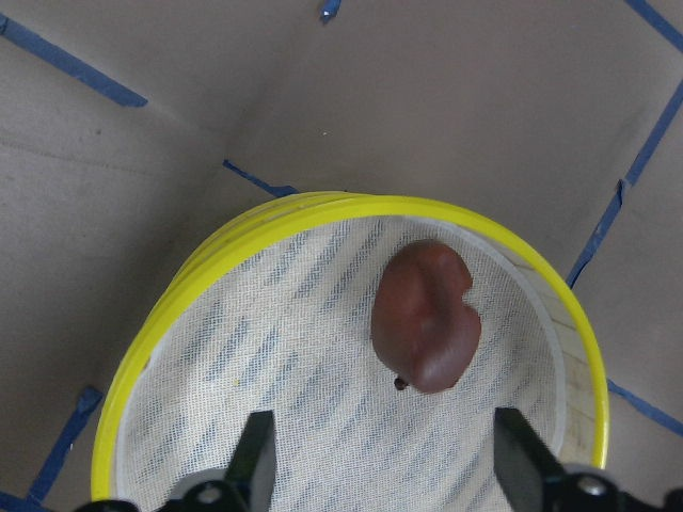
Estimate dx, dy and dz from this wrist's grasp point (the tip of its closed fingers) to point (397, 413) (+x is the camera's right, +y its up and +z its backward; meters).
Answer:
(0.014, -0.021, -0.089)

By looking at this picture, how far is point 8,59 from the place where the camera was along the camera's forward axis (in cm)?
25.9

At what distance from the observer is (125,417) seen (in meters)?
0.20

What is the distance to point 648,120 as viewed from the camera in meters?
0.35

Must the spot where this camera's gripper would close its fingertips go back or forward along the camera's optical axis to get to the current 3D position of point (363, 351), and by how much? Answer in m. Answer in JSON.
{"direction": "forward", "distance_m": 0.081}

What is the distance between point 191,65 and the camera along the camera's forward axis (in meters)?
0.28

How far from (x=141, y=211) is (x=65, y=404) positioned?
0.398 ft

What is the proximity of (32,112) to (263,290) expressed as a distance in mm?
167

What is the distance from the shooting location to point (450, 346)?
22.8 cm

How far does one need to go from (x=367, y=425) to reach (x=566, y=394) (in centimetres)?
10.1

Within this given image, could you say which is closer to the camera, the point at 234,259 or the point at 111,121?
the point at 234,259

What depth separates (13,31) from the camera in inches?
10.16

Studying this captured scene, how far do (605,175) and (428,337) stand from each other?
0.21m

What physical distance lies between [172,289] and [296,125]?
0.14 m

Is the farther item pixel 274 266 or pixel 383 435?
pixel 383 435

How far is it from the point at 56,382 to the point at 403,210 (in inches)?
8.93

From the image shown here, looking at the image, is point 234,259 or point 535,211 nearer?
point 234,259

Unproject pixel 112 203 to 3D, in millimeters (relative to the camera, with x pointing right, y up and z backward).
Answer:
(-131, 31, -280)

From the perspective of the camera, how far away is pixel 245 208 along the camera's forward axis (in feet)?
0.97

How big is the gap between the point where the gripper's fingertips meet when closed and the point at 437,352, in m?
0.07

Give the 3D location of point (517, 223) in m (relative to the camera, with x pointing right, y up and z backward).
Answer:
(0.118, 0.024, -0.339)

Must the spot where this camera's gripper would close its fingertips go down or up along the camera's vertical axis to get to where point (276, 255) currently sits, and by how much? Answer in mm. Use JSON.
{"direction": "up", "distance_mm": 59}

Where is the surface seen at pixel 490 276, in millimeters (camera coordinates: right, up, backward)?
(70, -9, -239)

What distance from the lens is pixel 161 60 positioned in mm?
276

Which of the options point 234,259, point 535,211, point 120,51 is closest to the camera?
point 234,259

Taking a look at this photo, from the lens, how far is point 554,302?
9.15 inches

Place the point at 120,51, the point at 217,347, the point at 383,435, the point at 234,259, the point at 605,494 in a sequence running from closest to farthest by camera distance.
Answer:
the point at 605,494 < the point at 234,259 < the point at 217,347 < the point at 383,435 < the point at 120,51
